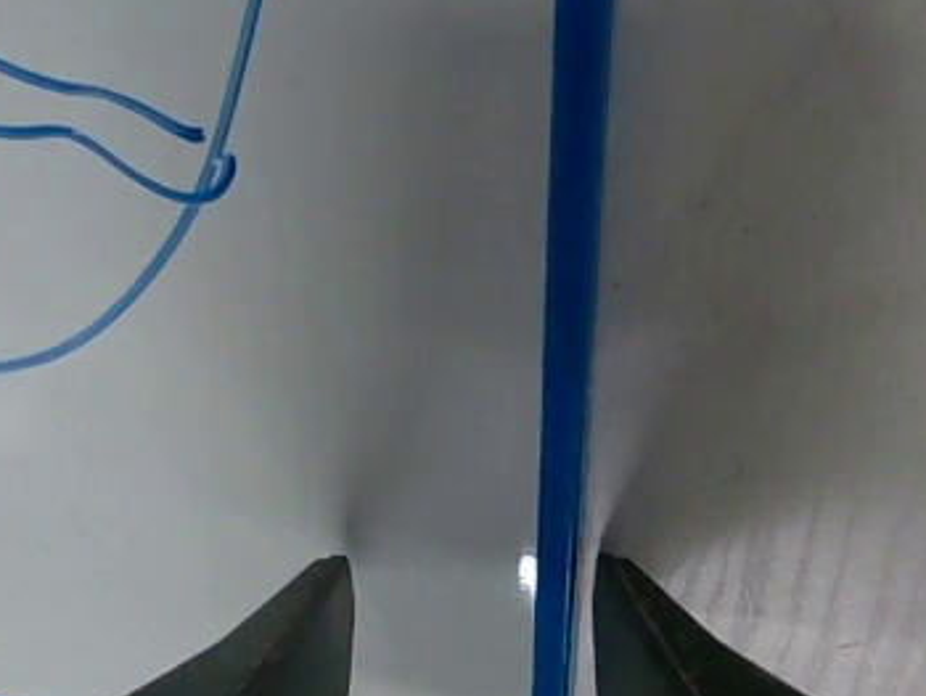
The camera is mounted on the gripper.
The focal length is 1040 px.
> Camera view: the whiteboard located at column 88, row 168 left or right of the gripper? Answer in JSON.
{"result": "left"}
> Approach-axis distance from fingertips to the whiteboard, please. Report lengths in cm. Answer in JSON.
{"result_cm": 3.5}
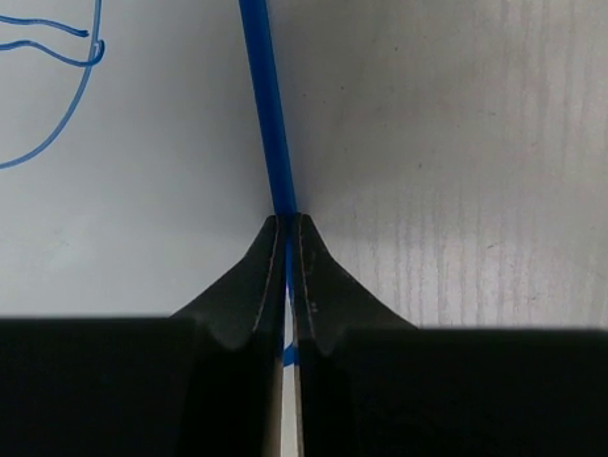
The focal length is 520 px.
> Camera view: the whiteboard located at column 49, row 178 left or right of the gripper? Answer in JSON.
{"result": "left"}
> Approach-axis distance from fingertips to the whiteboard located at column 49, row 178, please. Report lengths in cm. Answer in JSON.
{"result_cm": 2.0}
